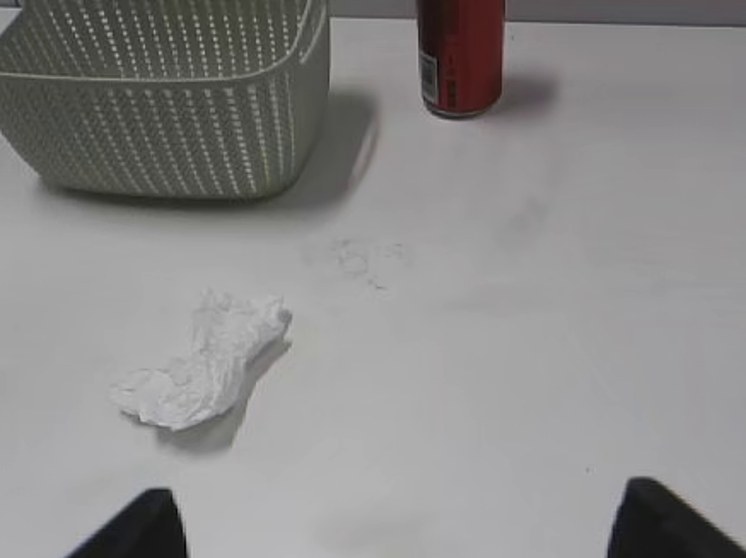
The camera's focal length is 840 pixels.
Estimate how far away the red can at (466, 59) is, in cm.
54.7
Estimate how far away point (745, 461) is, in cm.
37.0
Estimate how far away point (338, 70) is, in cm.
60.5
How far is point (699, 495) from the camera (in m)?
0.360
